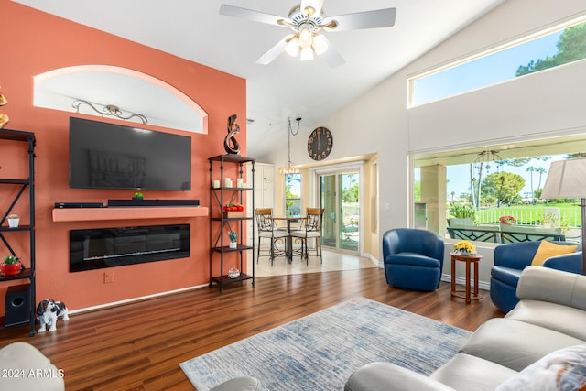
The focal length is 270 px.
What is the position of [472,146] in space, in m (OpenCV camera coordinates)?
(2.68, -0.74, 4.09)

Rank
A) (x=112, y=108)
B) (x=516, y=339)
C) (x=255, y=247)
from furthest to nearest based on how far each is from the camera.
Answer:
(x=255, y=247) > (x=112, y=108) > (x=516, y=339)

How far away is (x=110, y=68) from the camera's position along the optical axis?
10.7ft

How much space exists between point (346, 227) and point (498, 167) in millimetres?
3477

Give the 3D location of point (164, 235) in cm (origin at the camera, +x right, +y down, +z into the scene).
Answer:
(-170, 53, 364)

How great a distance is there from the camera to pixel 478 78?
4.07m

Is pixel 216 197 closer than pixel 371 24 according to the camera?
No

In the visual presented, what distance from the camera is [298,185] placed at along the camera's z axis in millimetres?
7883

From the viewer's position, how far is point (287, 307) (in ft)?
10.6

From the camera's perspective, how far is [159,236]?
3.60 meters

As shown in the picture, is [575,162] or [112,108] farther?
[112,108]

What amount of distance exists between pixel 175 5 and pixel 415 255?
4.26 m

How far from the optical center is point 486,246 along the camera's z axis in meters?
4.01

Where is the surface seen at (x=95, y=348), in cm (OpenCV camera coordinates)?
(-166, 129, 231)

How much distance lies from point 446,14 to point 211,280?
488cm

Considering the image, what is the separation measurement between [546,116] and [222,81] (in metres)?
4.36

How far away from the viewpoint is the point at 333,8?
3.19m

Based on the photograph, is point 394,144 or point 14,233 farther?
point 394,144

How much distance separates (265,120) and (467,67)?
12.4ft

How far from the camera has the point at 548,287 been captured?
207 centimetres

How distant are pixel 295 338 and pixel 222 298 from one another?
55.0 inches

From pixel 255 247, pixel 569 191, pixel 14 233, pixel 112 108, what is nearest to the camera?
pixel 569 191

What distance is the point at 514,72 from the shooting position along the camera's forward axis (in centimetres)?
373
